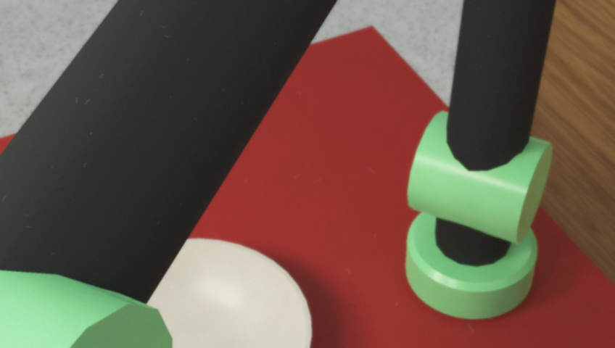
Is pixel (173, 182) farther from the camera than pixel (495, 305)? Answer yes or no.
no

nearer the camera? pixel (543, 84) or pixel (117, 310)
pixel (117, 310)

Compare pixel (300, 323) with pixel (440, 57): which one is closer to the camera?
pixel (300, 323)

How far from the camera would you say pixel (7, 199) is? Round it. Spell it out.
twenty-three centimetres

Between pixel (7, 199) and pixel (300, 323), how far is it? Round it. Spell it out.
forty-two centimetres

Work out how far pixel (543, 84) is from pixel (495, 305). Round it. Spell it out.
forty-six centimetres

